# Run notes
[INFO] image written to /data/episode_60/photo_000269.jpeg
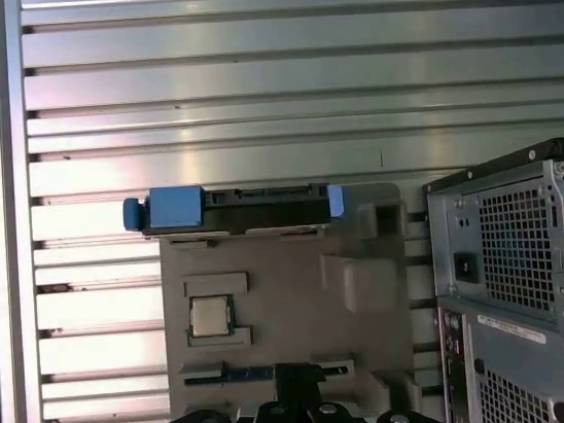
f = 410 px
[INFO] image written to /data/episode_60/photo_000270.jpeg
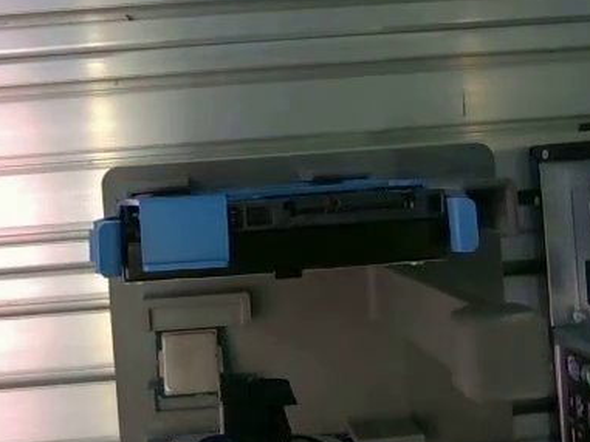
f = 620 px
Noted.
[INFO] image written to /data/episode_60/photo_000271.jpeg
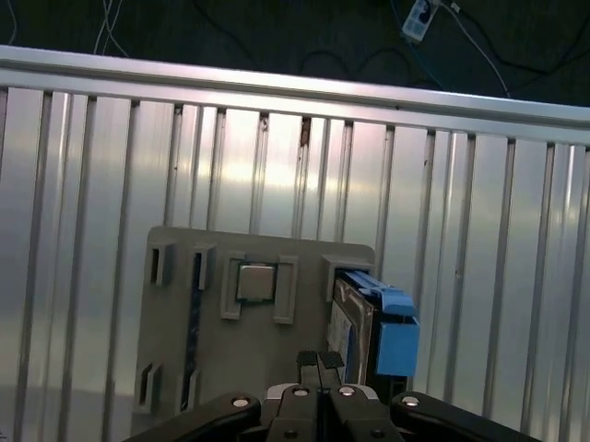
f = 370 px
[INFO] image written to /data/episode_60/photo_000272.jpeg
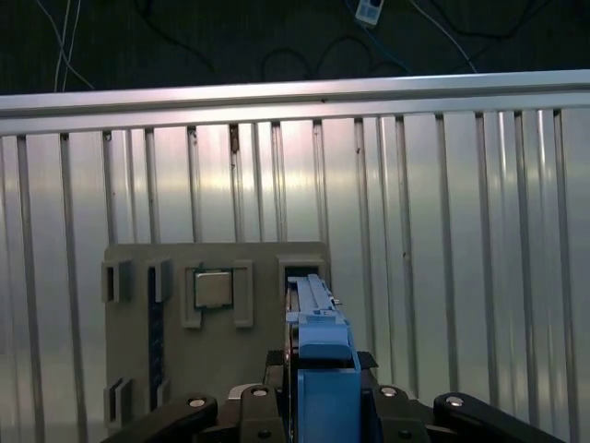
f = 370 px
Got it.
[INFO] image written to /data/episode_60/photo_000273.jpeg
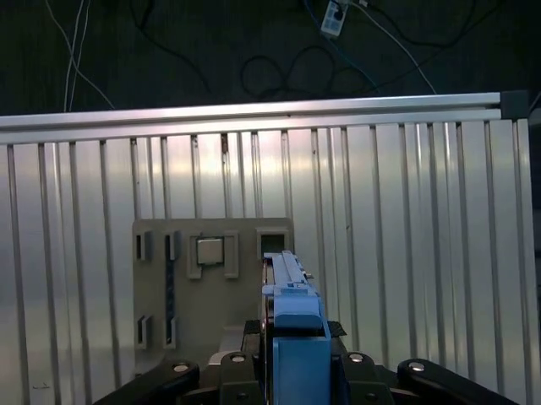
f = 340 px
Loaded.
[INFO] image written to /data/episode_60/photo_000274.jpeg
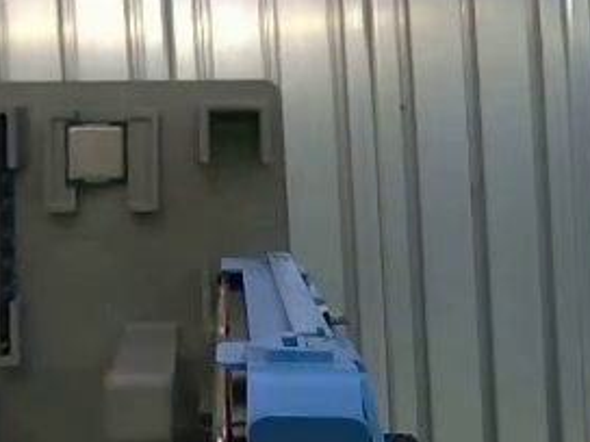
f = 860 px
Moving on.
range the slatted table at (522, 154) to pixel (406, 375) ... 15 centimetres
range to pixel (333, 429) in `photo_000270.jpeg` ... 35 centimetres
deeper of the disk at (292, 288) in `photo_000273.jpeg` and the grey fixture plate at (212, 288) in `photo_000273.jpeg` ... the grey fixture plate
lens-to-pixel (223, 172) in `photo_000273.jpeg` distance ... 45 centimetres
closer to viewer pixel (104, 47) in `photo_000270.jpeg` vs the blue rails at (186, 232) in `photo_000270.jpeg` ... the blue rails at (186, 232) in `photo_000270.jpeg`
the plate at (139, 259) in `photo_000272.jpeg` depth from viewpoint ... 34 centimetres
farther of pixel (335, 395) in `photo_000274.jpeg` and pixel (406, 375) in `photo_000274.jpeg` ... pixel (406, 375) in `photo_000274.jpeg`
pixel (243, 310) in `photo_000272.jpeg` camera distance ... 33 centimetres
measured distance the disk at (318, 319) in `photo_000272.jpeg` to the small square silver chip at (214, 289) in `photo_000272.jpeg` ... 20 centimetres
